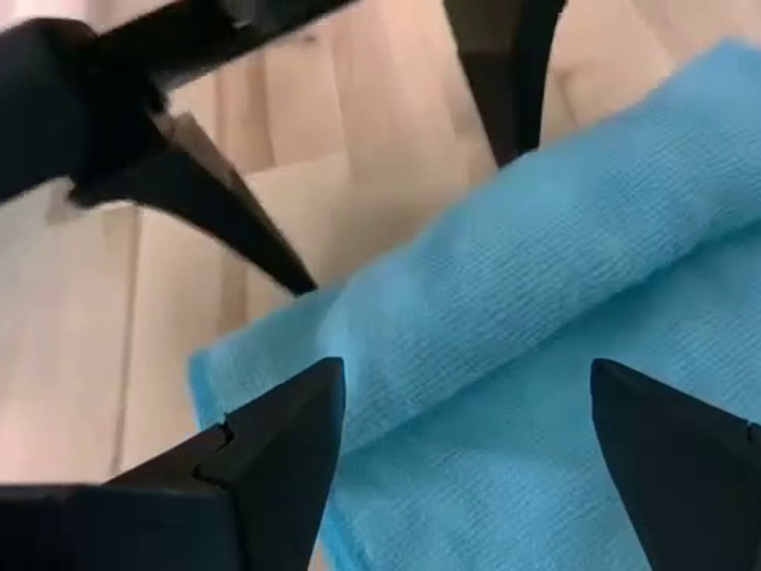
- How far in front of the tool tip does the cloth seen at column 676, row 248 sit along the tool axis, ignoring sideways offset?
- 4.5 cm.
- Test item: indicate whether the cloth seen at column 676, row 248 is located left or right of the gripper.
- Right.
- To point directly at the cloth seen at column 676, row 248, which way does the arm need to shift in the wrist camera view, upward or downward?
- Up.
